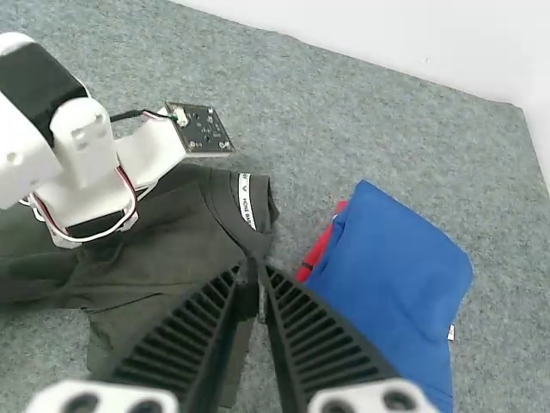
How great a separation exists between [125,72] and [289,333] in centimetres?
39.6

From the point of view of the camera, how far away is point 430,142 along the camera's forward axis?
50.9 cm

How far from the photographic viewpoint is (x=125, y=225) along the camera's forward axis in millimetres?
228

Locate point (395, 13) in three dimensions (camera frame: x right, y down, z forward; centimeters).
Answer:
(13.9, -23.8, 47.9)

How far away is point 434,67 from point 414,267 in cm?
33.0

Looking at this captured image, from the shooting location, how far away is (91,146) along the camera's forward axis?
0.171 m

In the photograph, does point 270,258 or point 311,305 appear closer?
point 311,305

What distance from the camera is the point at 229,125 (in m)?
0.422

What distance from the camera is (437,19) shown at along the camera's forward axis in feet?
1.584

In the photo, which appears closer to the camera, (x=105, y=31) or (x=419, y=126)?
(x=105, y=31)

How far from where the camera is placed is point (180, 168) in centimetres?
37.8

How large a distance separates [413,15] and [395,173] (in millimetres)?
198

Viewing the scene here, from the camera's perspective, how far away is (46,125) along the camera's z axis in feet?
0.502

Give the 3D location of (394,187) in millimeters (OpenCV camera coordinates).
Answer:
(131, -23, 455)

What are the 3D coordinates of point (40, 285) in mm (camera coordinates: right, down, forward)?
(-185, 60, 297)

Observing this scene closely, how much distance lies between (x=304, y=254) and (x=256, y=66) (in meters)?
0.243

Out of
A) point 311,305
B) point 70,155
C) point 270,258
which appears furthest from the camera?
point 270,258

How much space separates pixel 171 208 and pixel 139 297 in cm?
8.3

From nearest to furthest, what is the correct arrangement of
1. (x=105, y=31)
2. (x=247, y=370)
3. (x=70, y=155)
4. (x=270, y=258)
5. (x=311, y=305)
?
(x=311, y=305) → (x=70, y=155) → (x=247, y=370) → (x=270, y=258) → (x=105, y=31)

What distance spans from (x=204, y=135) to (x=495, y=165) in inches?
17.45

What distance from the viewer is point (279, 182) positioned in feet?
1.337

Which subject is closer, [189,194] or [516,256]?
[189,194]

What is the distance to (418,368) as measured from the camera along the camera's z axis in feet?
1.026
